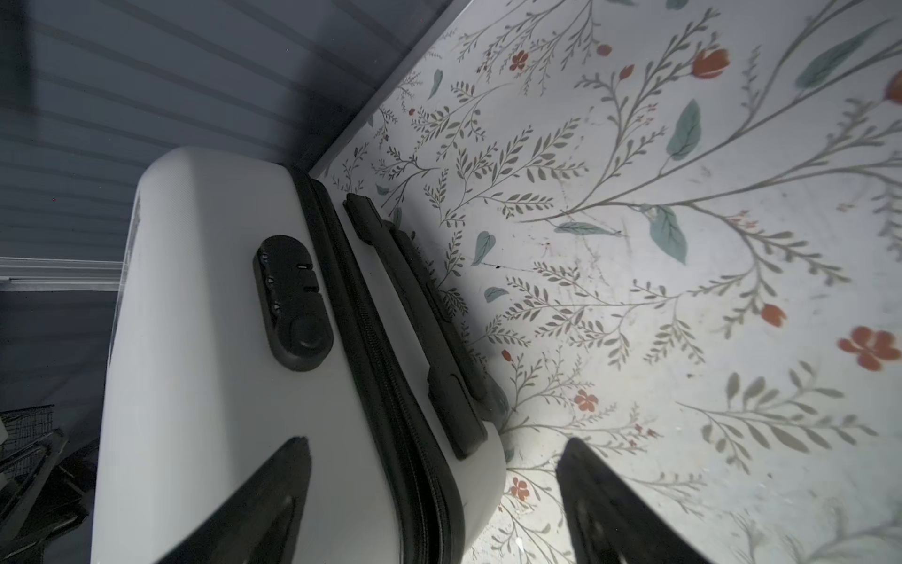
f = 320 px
How long is the black combination lock at (292, 302), measured along its longest visible side, in mm? Digits only.
Answer: 82
Tell me the distance from the camera to the closed black zipper at (376, 351). Answer in mm. Digits only.
Answer: 197
Which one is closer to the lens, the black combination lock at (292, 302) or the black handle at (415, 302), in this image?
Answer: black combination lock
